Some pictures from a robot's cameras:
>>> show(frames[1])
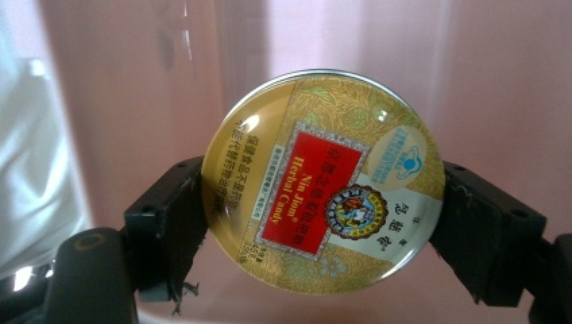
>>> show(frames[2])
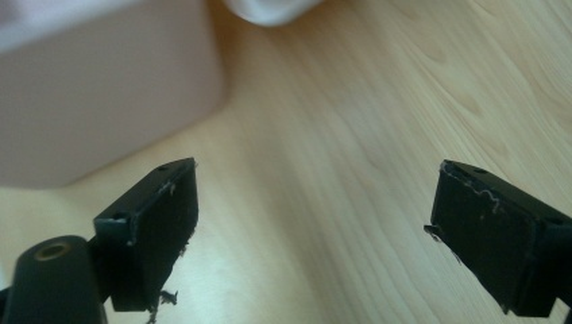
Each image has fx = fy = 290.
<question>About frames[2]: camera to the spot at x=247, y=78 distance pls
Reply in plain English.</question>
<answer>The range from the camera to the spot at x=247, y=78 is 223 mm.</answer>
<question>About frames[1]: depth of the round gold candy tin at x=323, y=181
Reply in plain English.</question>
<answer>The picture puts the round gold candy tin at x=323, y=181 at a depth of 80 mm.</answer>
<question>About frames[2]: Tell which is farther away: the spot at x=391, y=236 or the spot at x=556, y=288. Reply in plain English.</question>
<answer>Seen from the camera, of the spot at x=391, y=236 and the spot at x=556, y=288 the further one is the spot at x=391, y=236.</answer>
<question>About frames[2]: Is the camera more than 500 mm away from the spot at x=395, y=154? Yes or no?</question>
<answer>No.</answer>
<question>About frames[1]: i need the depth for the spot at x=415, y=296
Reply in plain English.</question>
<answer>The depth of the spot at x=415, y=296 is 243 mm.</answer>
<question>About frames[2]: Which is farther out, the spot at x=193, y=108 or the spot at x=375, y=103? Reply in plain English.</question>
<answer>Of the spot at x=193, y=108 and the spot at x=375, y=103, the camera is farther from the spot at x=375, y=103.</answer>
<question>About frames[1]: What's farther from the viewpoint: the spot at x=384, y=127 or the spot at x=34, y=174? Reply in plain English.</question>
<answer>In terms of distance to the camera, between the spot at x=384, y=127 and the spot at x=34, y=174 the larger belongs to the spot at x=34, y=174.</answer>
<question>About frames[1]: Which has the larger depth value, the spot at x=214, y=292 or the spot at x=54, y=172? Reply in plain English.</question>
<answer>Of the spot at x=214, y=292 and the spot at x=54, y=172, the one with the larger depth is the spot at x=214, y=292.</answer>
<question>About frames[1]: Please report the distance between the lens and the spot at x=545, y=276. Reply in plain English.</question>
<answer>Relative to the camera, the spot at x=545, y=276 sits at a depth of 62 mm.</answer>
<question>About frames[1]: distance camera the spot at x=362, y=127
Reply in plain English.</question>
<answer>The spot at x=362, y=127 appears at a camera distance of 75 mm.</answer>
